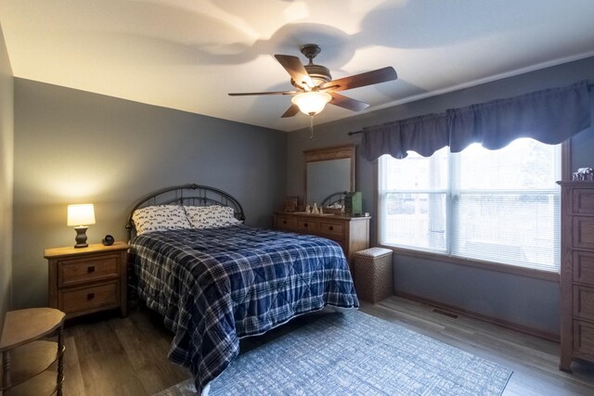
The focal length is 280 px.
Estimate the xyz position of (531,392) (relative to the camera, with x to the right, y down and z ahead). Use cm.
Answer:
(153, 127, 185)

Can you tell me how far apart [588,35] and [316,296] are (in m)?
2.93

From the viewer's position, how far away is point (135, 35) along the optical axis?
2100mm

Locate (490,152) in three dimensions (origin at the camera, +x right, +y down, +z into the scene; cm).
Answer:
(199, -47, 292)

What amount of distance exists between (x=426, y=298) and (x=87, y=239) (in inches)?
157

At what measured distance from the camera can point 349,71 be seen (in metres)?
2.68

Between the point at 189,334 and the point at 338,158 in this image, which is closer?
the point at 189,334

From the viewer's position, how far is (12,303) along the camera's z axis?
2.77m

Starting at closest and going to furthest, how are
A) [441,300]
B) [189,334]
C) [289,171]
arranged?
[189,334] → [441,300] → [289,171]

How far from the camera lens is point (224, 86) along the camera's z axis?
3.06 metres

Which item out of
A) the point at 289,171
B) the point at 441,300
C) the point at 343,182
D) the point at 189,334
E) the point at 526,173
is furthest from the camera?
the point at 289,171

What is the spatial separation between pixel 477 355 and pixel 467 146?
1958mm

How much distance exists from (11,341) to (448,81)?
3.91 meters

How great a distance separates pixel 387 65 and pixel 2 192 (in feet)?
10.4

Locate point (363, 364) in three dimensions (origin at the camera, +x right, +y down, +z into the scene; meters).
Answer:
(0.50, 1.25, 2.14)

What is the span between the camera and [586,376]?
6.60ft

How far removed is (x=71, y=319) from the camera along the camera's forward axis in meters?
2.82

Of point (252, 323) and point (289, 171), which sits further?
point (289, 171)

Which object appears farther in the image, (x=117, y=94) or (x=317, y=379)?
(x=117, y=94)

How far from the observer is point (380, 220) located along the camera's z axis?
3.85 m

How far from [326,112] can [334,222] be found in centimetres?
157

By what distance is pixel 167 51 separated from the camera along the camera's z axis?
232 cm

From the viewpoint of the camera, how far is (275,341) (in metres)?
2.45
